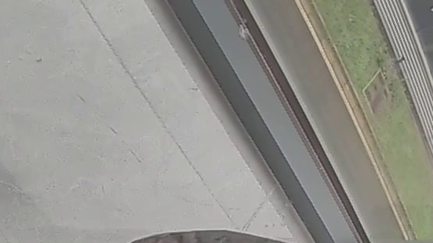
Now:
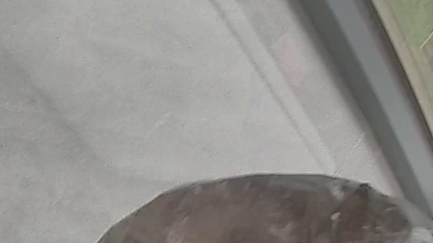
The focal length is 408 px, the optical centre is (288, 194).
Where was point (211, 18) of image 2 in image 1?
[123, 88]
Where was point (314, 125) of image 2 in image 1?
[224, 184]
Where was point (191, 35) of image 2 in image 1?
[105, 105]
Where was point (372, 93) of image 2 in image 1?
[279, 151]
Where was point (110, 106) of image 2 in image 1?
[28, 171]
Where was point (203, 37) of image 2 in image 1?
[116, 106]
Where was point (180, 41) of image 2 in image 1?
[94, 110]
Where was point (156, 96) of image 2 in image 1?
[71, 162]
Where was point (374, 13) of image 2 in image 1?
[282, 77]
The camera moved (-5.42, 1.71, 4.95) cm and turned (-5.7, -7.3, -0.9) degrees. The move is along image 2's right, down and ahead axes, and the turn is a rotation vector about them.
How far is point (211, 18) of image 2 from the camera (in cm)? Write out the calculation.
Same point in image 1: (123, 88)
Lens distortion: too large to triangulate
Depth ~ 43.9 cm
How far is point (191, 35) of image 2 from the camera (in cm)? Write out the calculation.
Same point in image 1: (105, 105)
Lens distortion: too large to triangulate
Depth ~ 42.7 cm
